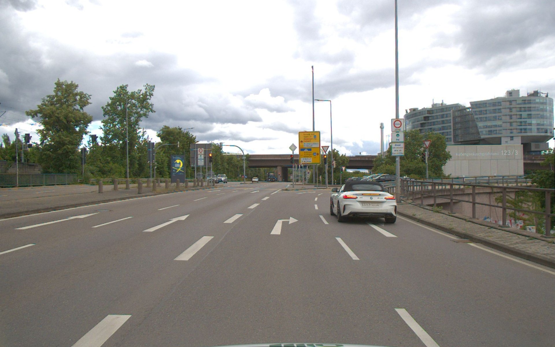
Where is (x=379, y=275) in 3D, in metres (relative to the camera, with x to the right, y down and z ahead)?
(1.47, 1.51, 7.07)

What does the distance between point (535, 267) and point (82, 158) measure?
48454 mm

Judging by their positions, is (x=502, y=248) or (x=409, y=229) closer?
(x=502, y=248)

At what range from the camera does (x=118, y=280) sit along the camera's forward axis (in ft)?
21.5

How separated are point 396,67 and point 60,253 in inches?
700

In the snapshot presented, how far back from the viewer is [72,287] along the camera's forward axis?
6.15 meters

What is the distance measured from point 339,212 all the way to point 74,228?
8003 mm

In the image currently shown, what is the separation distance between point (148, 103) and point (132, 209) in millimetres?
52406

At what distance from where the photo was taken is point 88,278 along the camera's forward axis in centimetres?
665

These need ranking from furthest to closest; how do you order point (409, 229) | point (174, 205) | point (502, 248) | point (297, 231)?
point (174, 205)
point (409, 229)
point (297, 231)
point (502, 248)

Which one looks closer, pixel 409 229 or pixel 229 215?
pixel 409 229

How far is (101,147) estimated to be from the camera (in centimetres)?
5711

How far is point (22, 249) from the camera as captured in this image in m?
9.00

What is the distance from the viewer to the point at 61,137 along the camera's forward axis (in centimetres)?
4636

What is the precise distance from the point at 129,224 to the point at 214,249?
5.09 m

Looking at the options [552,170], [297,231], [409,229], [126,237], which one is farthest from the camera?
[552,170]

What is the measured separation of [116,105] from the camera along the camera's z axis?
2522 inches

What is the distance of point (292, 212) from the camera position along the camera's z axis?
1881 centimetres

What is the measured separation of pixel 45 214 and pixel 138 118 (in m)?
54.0

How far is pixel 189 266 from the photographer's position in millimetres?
7582

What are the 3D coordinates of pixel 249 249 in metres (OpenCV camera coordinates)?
(-0.68, 1.54, 9.53)

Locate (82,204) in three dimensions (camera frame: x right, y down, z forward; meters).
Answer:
(-8.30, 1.33, 19.38)

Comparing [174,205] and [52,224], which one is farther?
[174,205]
